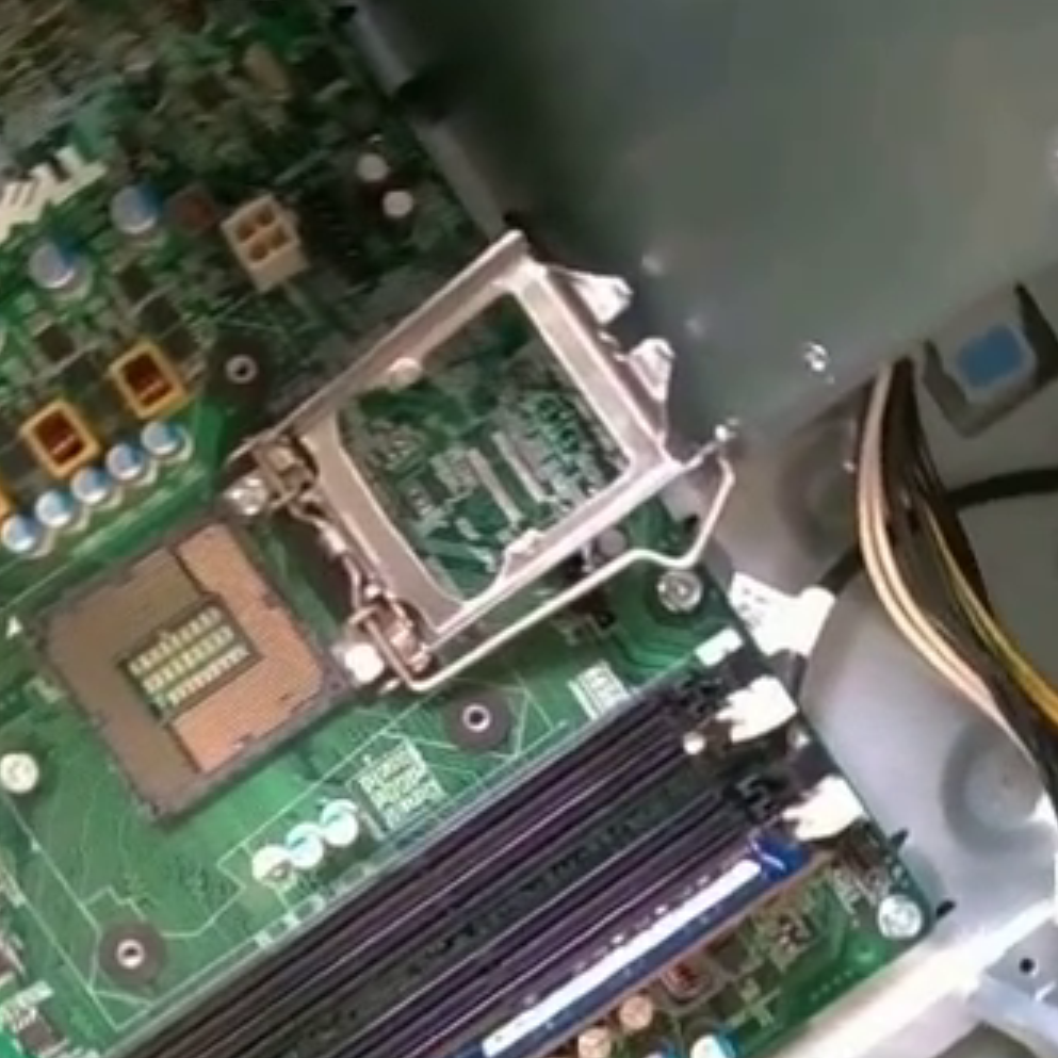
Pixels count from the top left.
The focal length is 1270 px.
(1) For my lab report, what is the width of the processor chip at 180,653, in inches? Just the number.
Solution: 1.5
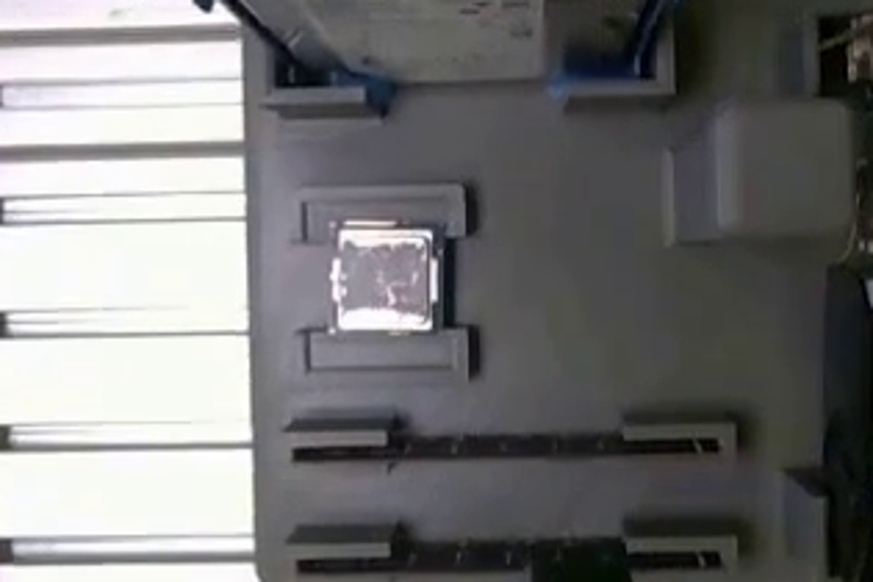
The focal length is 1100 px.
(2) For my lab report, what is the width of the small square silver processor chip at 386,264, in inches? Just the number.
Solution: 1.4
